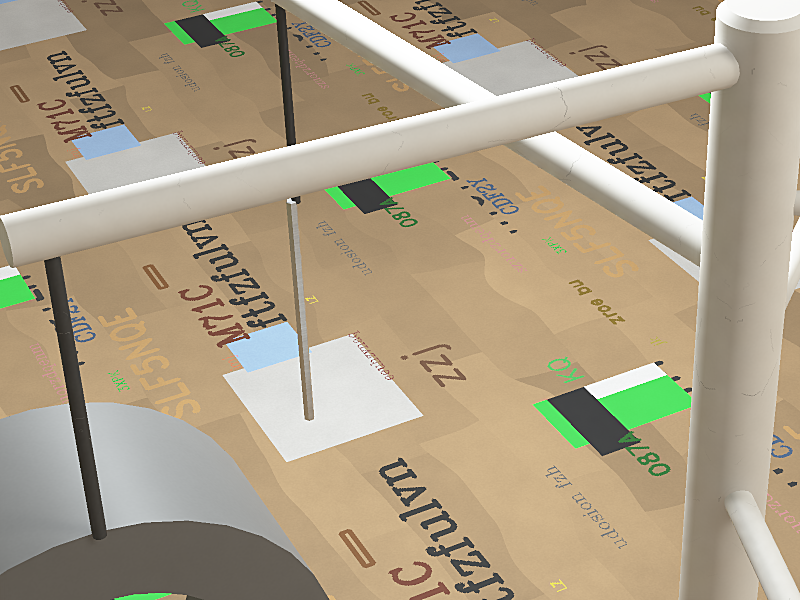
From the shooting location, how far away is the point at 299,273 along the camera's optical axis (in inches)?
21.98

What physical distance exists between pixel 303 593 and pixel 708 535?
109mm

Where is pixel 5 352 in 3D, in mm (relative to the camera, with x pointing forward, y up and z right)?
(748, -22, -164)

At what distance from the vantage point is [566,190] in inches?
33.13

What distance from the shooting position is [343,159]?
0.348 m

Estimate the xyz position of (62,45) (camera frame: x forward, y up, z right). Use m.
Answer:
(0.994, 0.141, -0.187)

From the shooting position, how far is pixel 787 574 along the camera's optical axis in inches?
16.39

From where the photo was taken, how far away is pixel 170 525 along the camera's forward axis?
1.249 ft

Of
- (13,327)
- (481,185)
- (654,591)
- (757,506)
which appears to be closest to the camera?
(757,506)

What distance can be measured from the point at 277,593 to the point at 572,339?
0.353 meters

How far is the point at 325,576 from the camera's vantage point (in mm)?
627

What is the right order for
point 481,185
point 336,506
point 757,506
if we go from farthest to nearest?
point 481,185, point 336,506, point 757,506

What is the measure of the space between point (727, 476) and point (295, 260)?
0.170 metres

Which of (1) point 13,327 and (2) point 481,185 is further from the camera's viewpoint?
(2) point 481,185

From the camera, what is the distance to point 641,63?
375 millimetres

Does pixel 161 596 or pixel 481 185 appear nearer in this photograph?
pixel 161 596

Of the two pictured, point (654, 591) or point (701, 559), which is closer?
point (701, 559)

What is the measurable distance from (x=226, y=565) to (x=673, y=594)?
25.9 centimetres

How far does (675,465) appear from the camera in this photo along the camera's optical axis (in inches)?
26.39

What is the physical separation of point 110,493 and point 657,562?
29.0cm

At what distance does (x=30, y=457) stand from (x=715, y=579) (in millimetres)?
178

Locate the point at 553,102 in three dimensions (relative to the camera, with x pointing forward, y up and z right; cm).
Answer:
(36.5, 4.0, 3.1)

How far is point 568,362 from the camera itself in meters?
0.727
